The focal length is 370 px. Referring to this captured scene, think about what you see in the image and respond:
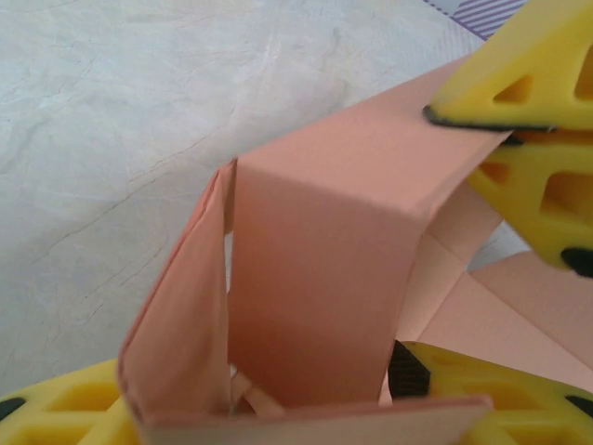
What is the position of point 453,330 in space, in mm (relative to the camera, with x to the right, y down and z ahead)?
(80, 55, 186)

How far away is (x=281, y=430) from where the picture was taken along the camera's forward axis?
5.0 cm

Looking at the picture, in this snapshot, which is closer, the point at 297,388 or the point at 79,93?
the point at 297,388

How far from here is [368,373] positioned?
0.061 meters

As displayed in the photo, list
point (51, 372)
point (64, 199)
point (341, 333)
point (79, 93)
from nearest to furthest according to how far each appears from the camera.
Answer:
1. point (341, 333)
2. point (51, 372)
3. point (64, 199)
4. point (79, 93)

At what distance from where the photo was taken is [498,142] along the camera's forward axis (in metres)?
0.067

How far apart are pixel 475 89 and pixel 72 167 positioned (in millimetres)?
171

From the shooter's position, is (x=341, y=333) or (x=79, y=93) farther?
(x=79, y=93)

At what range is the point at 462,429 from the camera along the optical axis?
5.8 centimetres

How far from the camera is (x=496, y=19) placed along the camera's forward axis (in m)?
0.531

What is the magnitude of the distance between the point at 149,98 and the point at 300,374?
198mm

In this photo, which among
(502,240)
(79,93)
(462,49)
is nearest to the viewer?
(79,93)

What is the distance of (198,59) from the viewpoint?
25.4 cm

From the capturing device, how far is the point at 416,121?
0.251ft

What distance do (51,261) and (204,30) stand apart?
0.715 ft

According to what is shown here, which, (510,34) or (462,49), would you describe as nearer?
(510,34)

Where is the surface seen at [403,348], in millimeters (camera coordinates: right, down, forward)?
(25, 29, 85)

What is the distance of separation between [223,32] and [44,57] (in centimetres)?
13.1

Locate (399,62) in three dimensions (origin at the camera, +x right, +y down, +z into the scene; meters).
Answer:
(0.101, -0.157, 0.359)

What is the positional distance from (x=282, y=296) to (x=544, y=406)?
0.047m

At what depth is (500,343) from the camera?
0.613 feet

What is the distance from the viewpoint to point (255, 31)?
0.305 meters

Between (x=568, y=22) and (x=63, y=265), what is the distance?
0.544 ft
